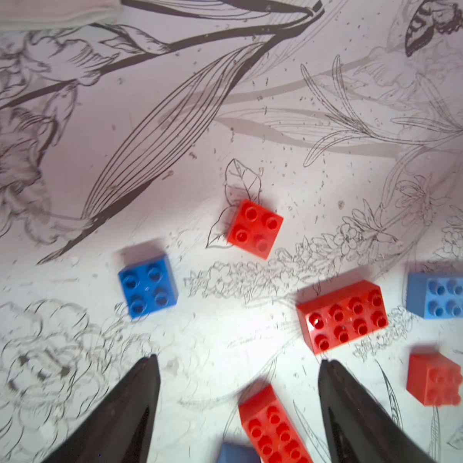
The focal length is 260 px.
To grasp the long red brick at (272, 425), the jaws have to slide right.
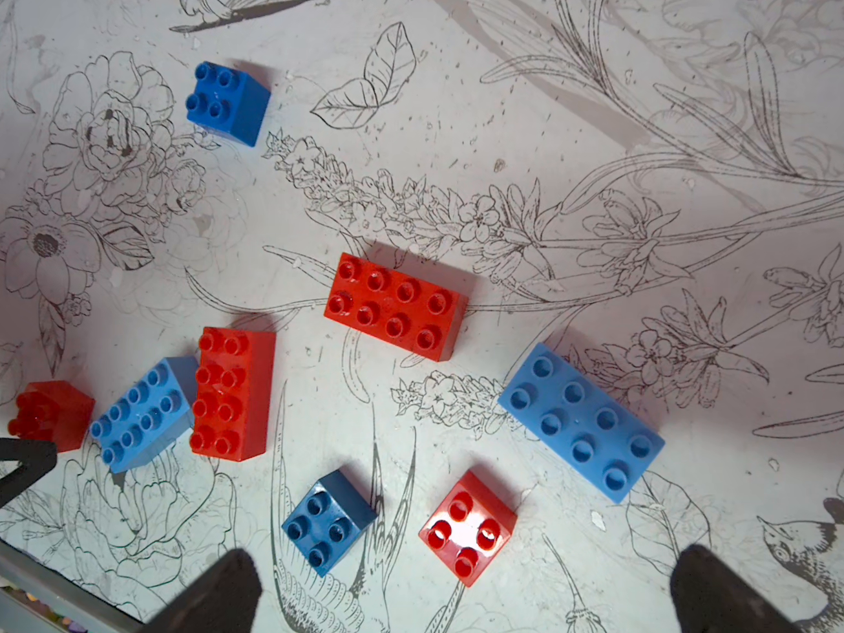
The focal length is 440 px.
To grasp the eight lego bricks at (328, 527), the jaws have to slide left.
